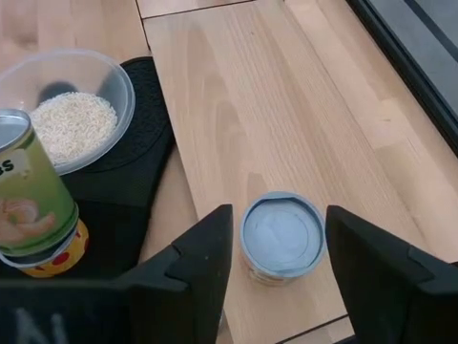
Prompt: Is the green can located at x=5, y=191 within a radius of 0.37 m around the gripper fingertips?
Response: yes

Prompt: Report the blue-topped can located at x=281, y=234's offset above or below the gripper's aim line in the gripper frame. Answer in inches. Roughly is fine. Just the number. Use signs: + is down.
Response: 3

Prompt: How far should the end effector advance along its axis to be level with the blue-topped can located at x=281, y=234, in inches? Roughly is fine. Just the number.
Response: 4

